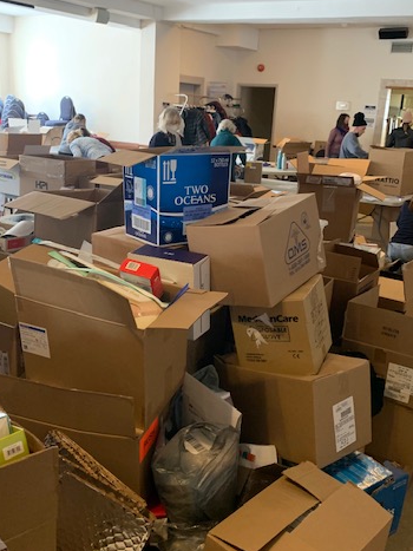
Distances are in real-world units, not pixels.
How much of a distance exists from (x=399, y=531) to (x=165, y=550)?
1.08 meters

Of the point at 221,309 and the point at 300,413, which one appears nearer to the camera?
the point at 300,413

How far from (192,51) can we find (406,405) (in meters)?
9.11

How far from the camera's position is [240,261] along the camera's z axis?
1.84 meters

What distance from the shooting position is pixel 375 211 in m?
5.77

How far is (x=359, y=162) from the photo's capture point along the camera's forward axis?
5.19 metres

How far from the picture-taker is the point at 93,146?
15.2 feet

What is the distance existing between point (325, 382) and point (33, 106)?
37.2 ft

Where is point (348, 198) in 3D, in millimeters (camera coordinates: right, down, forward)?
(1107, -598, 4499)

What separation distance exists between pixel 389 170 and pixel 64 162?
10.3 ft

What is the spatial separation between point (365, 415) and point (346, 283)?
0.71m

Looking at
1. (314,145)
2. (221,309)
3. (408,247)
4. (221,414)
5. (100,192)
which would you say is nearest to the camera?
(221,414)

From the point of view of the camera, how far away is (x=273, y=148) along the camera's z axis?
11074mm

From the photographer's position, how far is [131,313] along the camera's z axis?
1457mm

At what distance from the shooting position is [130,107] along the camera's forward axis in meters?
10.1

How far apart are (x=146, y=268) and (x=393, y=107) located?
1093 cm

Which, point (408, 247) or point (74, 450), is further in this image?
point (408, 247)

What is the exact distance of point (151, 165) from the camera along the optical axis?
6.48 feet

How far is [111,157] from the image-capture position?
2.05m

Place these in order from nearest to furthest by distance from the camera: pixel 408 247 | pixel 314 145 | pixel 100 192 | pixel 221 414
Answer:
pixel 221 414
pixel 100 192
pixel 408 247
pixel 314 145

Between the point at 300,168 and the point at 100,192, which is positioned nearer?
the point at 100,192

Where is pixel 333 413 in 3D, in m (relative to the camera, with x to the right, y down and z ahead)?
(0.41, 0.44, 1.87)

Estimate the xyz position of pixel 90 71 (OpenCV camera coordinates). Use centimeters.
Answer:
(-215, -377, 1053)
